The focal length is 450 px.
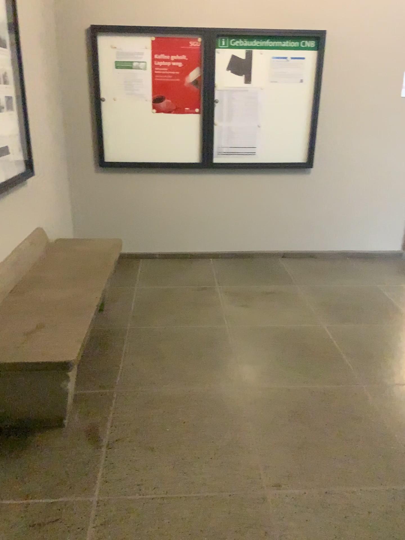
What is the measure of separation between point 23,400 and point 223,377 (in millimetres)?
1056

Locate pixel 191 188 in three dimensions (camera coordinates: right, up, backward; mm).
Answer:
(-90, 708, -4152)

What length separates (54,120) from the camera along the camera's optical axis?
11.6 feet

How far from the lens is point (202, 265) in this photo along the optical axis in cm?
418

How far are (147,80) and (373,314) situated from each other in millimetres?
2639

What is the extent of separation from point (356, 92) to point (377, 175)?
2.54 ft

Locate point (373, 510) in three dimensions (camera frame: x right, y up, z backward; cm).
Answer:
(66, -94, -172)

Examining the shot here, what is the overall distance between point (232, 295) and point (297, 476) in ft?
6.00

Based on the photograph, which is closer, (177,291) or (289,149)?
(177,291)

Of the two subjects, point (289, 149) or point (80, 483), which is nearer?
point (80, 483)

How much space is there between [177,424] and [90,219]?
2.54 meters

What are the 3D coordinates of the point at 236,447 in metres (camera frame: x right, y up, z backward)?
(0.16, -0.83, -2.02)

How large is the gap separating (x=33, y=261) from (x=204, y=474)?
5.60 feet

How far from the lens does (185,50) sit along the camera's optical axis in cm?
375

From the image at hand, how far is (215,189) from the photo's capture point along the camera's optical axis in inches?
164

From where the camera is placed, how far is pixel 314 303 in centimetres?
344

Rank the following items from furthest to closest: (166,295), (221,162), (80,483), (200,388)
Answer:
(221,162), (166,295), (200,388), (80,483)

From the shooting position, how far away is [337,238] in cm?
441

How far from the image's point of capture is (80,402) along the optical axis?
2287 mm

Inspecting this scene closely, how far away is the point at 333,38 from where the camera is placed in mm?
3783

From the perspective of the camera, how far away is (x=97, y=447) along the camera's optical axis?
2.00 metres

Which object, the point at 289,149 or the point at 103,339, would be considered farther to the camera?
the point at 289,149

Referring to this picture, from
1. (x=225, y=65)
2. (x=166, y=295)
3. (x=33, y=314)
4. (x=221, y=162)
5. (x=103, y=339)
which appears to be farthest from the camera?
(x=221, y=162)
